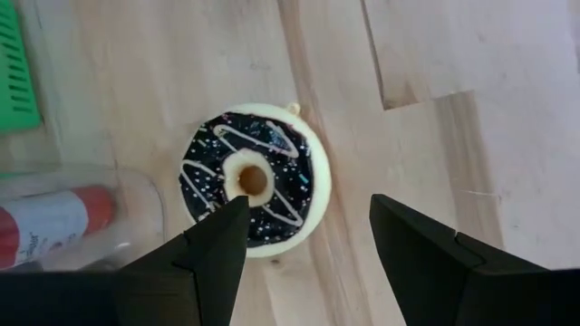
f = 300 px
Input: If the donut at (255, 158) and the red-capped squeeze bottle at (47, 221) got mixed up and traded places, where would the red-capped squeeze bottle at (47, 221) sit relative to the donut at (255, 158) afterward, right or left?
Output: right
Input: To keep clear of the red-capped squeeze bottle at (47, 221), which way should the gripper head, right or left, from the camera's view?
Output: right
